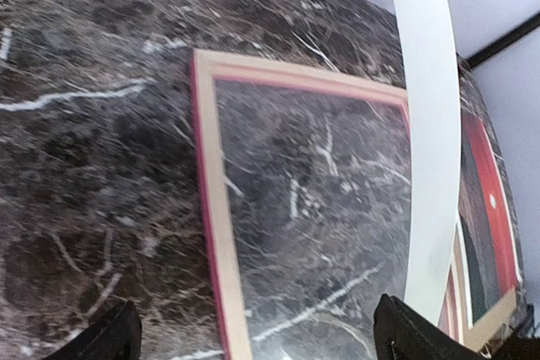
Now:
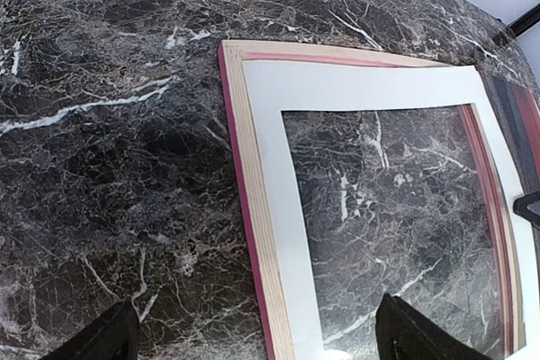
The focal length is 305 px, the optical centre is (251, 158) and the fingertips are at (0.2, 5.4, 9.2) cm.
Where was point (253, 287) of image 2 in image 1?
[208, 272]
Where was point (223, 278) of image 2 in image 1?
[181, 262]
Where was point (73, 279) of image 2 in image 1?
[41, 254]
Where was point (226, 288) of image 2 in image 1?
[184, 271]
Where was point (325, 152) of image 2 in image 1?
[279, 156]
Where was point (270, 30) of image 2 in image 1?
[237, 45]
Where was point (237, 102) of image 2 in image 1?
[203, 106]
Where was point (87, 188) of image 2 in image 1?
[62, 170]
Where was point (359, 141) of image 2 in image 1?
[310, 150]
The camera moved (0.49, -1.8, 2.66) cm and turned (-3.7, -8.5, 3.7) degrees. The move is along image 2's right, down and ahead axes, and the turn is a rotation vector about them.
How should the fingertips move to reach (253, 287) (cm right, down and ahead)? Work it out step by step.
Same point in image 1: (208, 272)
Lens distortion: small
Corrected for the turn = (208, 272) rotated by (3.7, 8.5, -3.7) degrees = (261, 250)
Disparity in y = 250 - 287 = -37 px
Pixels from centre = 250 - 158 = 92 px
Depth = (focal length * move down - pixels from centre * move ahead) / disparity = (305 * (-1.8) - 92 * 2.66) / (-37) = (-549 - 244.72) / (-37) = -793.72 / (-37) = 21.5 cm
Right of the camera ≈ 0.2 cm
Down from the camera ≈ 9.6 cm
From the fingertips = (right, down, depth) - fingertips = (0.2, 9.6, 21.5) - (0.2, 5.4, 9.2) = (0.0, 4.2, 12.3) cm
Between the fingers? no
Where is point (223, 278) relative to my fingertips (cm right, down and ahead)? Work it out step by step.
Same point in image 1: (181, 262)
Lens distortion: small
Corrected for the turn = (181, 262) rotated by (3.7, 8.5, -3.7) degrees = (234, 241)
Disparity in y = 241 - 278 = -37 px
Pixels from centre = 241 - 158 = 83 px
Depth = (focal length * move down - pixels from centre * move ahead) / disparity = (305 * (-1.8) - 83 * 2.66) / (-37) = (-549 - 220.78) / (-37) = -769.78 / (-37) = 20.8 cm
Right of the camera ≈ -2.0 cm
Down from the camera ≈ 8.7 cm
From the fingertips = (right, down, depth) - fingertips = (-2.0, 8.7, 20.8) - (0.2, 5.4, 9.2) = (-2.2, 3.3, 11.6) cm
Between the fingers? no
